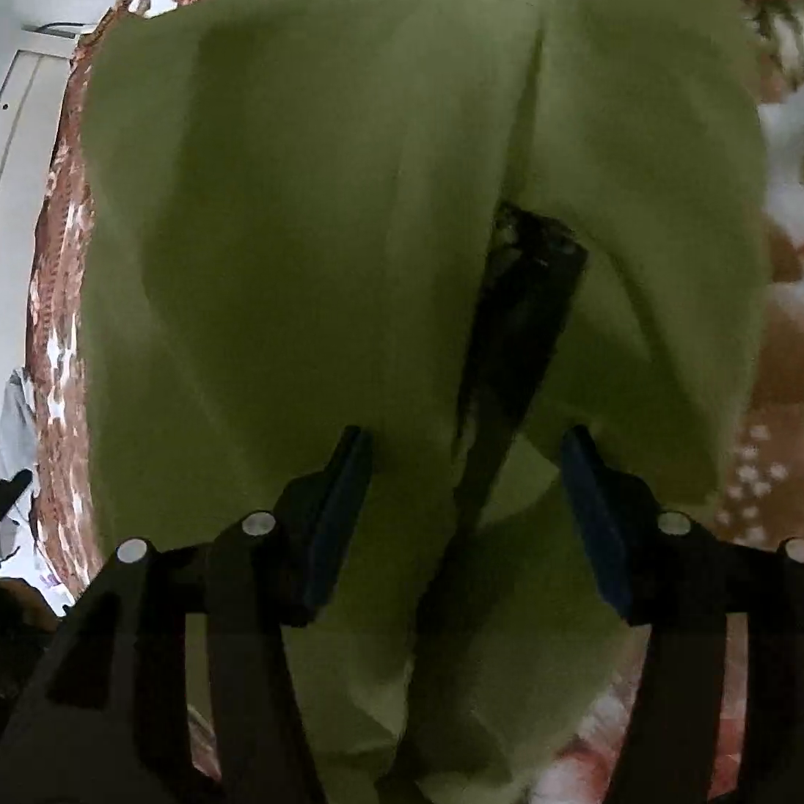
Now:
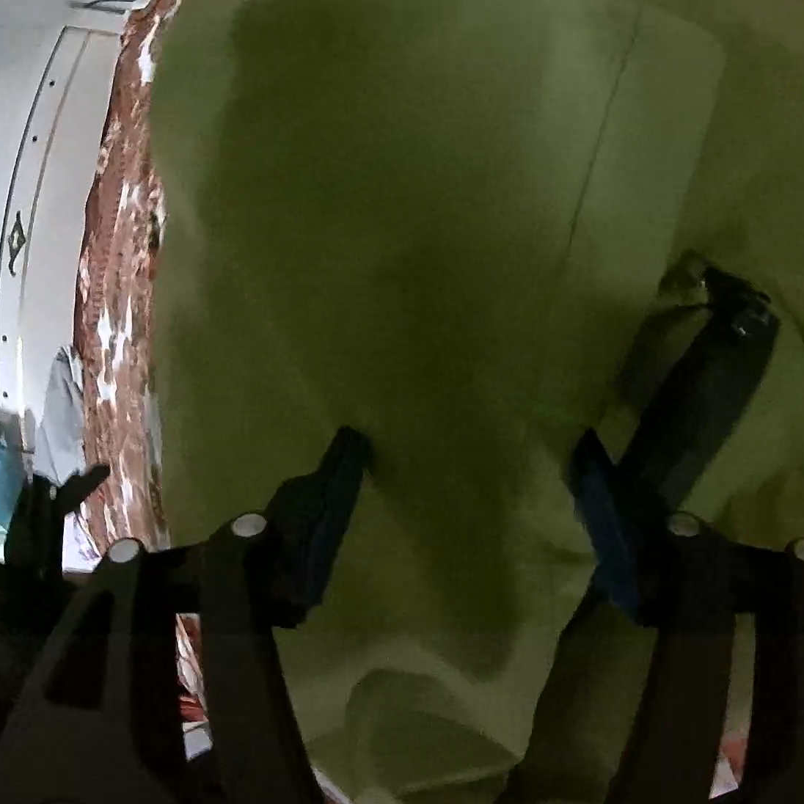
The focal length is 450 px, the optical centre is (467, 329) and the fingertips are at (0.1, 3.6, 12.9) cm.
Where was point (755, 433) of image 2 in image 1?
[580, 375]
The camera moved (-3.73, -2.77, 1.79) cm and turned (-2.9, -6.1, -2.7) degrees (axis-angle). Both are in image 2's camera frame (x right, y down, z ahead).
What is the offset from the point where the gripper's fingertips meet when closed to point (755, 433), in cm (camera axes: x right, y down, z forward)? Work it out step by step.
In image 1: (580, 375)
Lens distortion: too large to triangulate
Depth by eye ≈ 11.6 cm
Right of the camera ≈ 8.9 cm
Down from the camera ≈ 3.2 cm
Offset = (right, down, depth) − fingertips = (8.9, 3.2, 11.6) − (0.1, 3.6, 12.9) = (8.8, -0.4, -1.3) cm
If I closed now, would that point be between the fingertips? no
